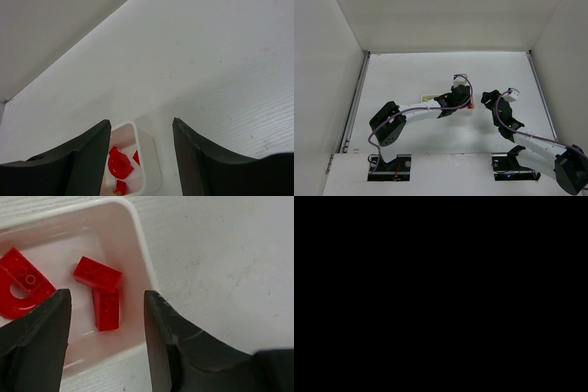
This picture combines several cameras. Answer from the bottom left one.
Prompt: Am I, at my fingertips, closer than 200 millimetres to the red legos at (97, 275)? Reply YES or NO.
Response: YES

Prompt: Side of the tray at (139, 245) with respect to the end effector: left or right?
Response: Going by the photo, right.

Prompt: Need depth of the tray at (139, 245) from the camera. In millimeters, please.
Response: The depth is 206 millimetres.

